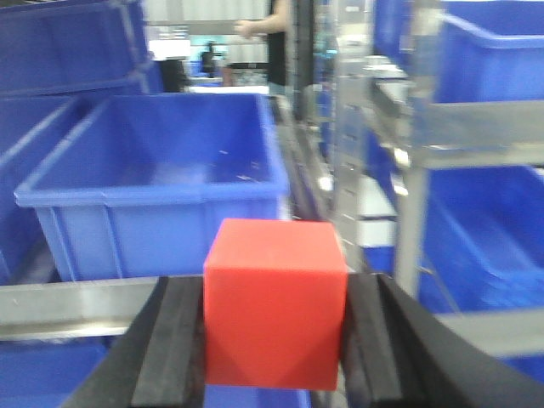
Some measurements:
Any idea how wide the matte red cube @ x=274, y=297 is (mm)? 34
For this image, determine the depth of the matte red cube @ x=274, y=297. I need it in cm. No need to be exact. 10
